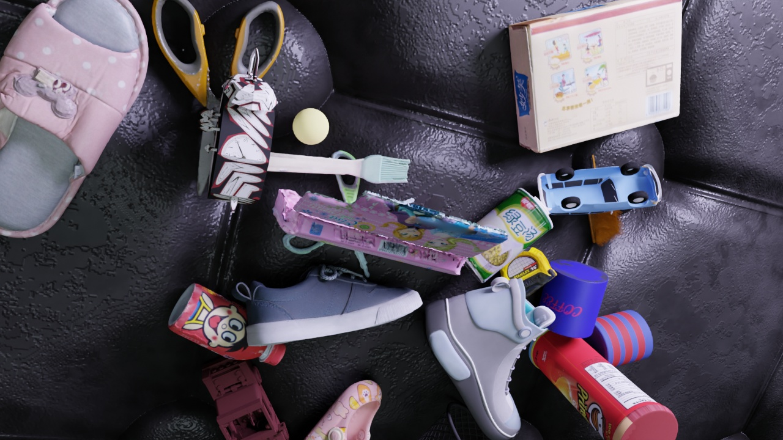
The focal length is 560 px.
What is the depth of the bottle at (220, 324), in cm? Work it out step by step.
Edges: (176, 303), (283, 357)
Actual size parallel to the image plane: about 14.3 cm
Size in pixels = sqrt((283 - 176)^2 + (357 - 303)^2) = 120 px
Distance = focal length * actual size / size in pixels = 560 * 14.3 / 120 = 66.7 cm
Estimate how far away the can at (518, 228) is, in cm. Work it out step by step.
Edges: (467, 264), (541, 203)
Actual size parallel to the image plane: about 12.5 cm
Size in pixels = sqrt((541 - 467)^2 + (264 - 203)^2) = 96 px
Distance = focal length * actual size / size in pixels = 560 * 12.5 / 96 = 72.9 cm
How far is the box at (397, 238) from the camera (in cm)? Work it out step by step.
Edges: (278, 190), (496, 244)
Actual size parallel to the image plane: about 24.9 cm
Size in pixels = sqrt((496 - 278)^2 + (244 - 190)^2) = 225 px
Distance = focal length * actual size / size in pixels = 560 * 24.9 / 225 = 62.0 cm
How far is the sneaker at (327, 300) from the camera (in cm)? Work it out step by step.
Edges: (245, 329), (420, 296)
Actual size parallel to the image plane: about 21.6 cm
Size in pixels = sqrt((420 - 245)^2 + (329 - 296)^2) = 178 px
Distance = focal length * actual size / size in pixels = 560 * 21.6 / 178 = 68.0 cm
